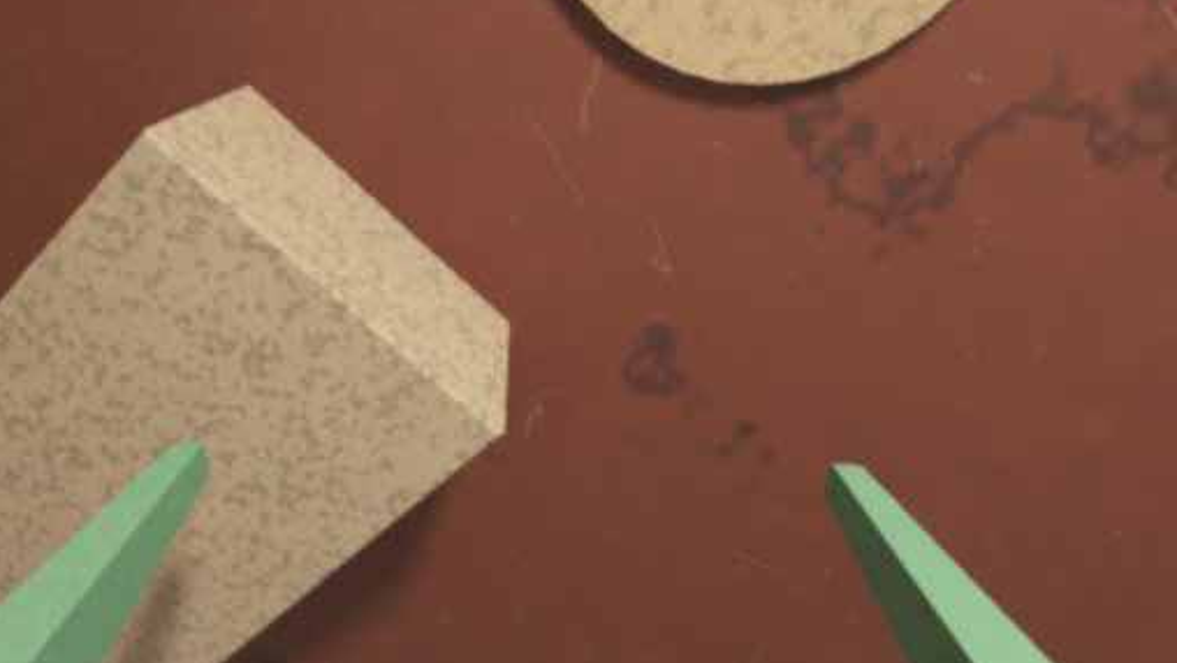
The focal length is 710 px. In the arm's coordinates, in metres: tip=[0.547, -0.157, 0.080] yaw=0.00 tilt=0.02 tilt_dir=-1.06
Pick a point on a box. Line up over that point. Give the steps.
Box: pixel (191, 344)
Going straight down, the gripper lands at: (520, 285)
Offset right in the image ~ -0.057 m
Offset up in the image ~ 0.007 m (measured parallel to the ground, though from here the point appears below the landing spot)
Image right, in the arm's axes = (cos(yaw), sin(yaw)) = (cos(0.00), sin(0.00)) = (1.000, 0.000)
Image up, in the arm's axes = (-sin(yaw), cos(yaw)) = (0.000, 1.000)
Move = offset right * image right + offset up * image up = -0.057 * (1.000, 0.000) + 0.007 * (0.000, 1.000) = (-0.057, 0.007) m
Goal = tip + move = (0.547, -0.157) + (-0.057, 0.007) = (0.490, -0.150) m
Distance to move = sqrt((-0.057)**2 + 0.007**2) = 0.057 m
Already lined up (within 0.02 m)? 0.057 >= 0.02, so no
